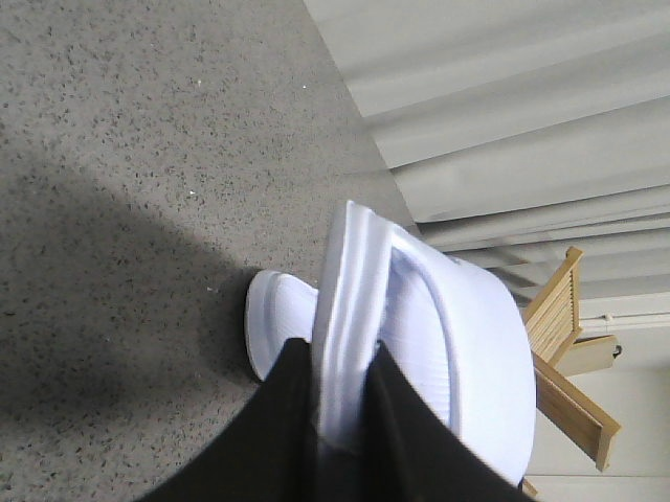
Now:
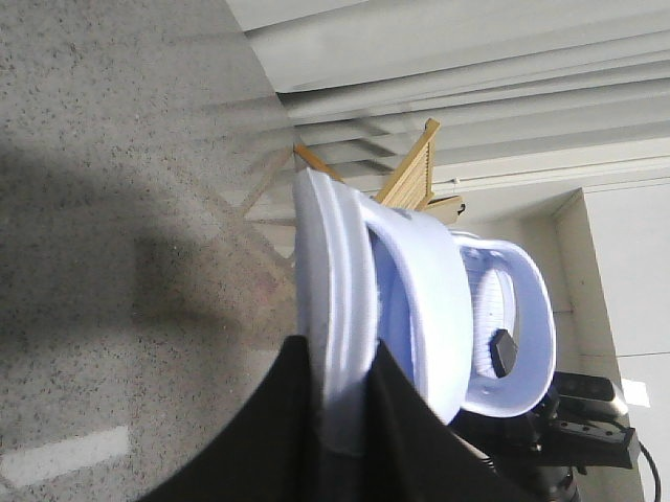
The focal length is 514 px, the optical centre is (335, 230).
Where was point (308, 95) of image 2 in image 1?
[444, 225]
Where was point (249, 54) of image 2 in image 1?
[394, 187]
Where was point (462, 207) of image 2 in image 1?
[617, 349]
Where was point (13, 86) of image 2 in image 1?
[229, 196]
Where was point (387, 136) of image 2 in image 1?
[526, 265]
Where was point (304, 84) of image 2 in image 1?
[441, 213]
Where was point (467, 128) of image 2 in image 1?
[615, 258]
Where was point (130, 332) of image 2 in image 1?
hidden
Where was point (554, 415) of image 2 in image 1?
out of view
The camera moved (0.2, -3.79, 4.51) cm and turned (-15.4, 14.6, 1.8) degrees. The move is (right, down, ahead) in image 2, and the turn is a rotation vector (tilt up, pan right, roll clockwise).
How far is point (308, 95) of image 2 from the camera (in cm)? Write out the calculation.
Same point in image 1: (444, 225)
Lens distortion: small
Corrected for the turn = (444, 225) rotated by (15.4, -14.6, -1.8) degrees = (310, 82)
Shift in y = 82 - 95 = -13 px
Pixels from centre = 82 - 230 = -148 px
Depth = (focal length × move down - pixels from centre × move ahead) / shift = (514 × (-3.79) - (-148) × 4.51) / (-13) = (-1948.06 - (-667.48)) / (-13) = -1280.58 / (-13) = 98.5 cm
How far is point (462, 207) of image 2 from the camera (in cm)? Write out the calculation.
Same point in image 1: (617, 349)
Lens distortion: small
Corrected for the turn = (617, 349) rotated by (15.4, -14.6, -1.8) degrees = (461, 198)
Shift in y = 198 - 207 = -9 px, too small to triangulate
Depth by eye ≈ 170.1 cm
